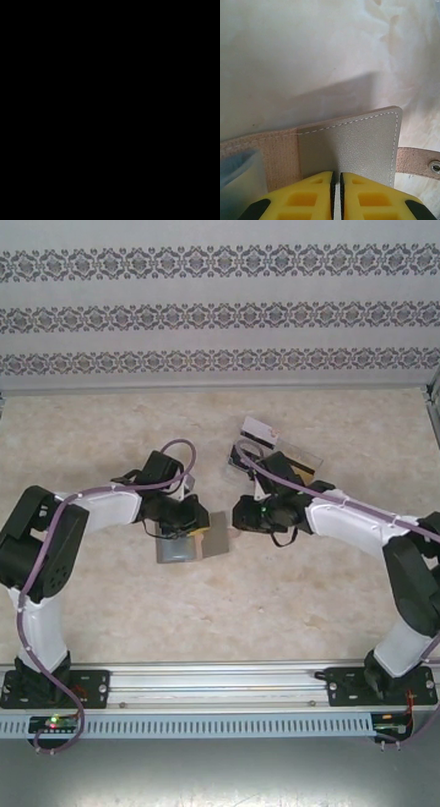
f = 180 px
Query: For the fingers to point straight at the card holder at 349,145, how much horizontal and vertical travel is needed in cm? Number only. Positive means right and up.
Result: (0.6, 1.4)
Query: Along the direction of approach, how far does the card holder at 349,145 lie ahead of the tips in cm? Number only.
Result: 1.1
